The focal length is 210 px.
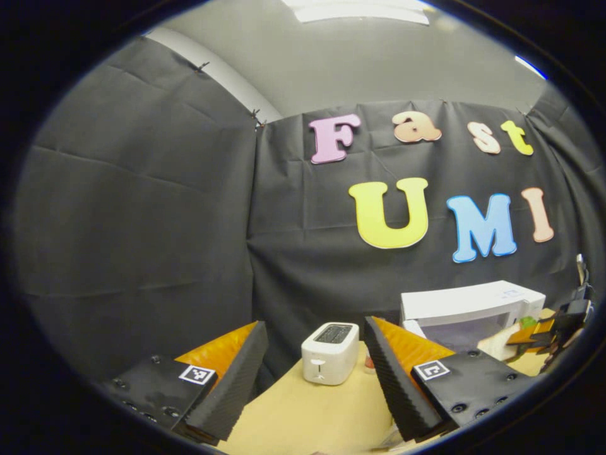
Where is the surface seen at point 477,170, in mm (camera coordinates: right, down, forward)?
(840, -324, 667)

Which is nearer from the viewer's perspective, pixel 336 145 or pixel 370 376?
pixel 370 376

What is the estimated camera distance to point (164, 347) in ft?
1.452

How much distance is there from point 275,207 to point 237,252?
30.4 cm

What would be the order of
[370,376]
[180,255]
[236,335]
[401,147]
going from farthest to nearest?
[401,147]
[180,255]
[370,376]
[236,335]

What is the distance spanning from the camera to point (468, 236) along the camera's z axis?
0.641 m

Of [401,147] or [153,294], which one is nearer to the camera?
[153,294]

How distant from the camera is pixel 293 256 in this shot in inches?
34.44

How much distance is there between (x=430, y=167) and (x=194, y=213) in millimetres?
1055

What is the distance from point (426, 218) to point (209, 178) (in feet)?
3.089

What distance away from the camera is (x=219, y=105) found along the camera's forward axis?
875 millimetres

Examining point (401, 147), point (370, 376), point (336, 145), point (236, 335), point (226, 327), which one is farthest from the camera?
point (336, 145)

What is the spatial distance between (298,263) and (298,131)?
888 millimetres

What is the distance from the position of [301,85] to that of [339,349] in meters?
2.887

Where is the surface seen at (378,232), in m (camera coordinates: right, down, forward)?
(0.307, 0.024, 0.783)

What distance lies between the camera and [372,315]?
72.1 cm

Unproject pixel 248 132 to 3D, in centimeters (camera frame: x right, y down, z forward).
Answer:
(-34.3, -66.6, 109.2)

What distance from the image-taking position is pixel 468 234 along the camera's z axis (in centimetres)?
64.2

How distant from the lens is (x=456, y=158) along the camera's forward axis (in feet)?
2.365

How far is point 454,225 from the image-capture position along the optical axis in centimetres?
68.0

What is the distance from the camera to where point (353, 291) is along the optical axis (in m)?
0.767

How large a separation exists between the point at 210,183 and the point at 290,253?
0.496m
